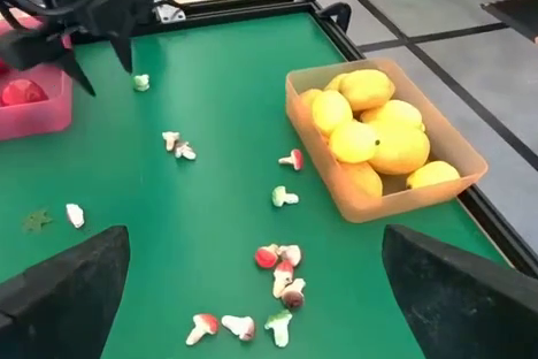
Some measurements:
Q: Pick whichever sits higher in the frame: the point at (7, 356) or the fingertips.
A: the fingertips
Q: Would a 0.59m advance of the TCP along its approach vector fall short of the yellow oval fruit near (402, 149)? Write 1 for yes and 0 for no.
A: 0
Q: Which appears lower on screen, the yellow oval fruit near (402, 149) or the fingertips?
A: the fingertips
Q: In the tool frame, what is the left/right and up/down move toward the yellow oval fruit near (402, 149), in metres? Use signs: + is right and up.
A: (0.227, -0.077)
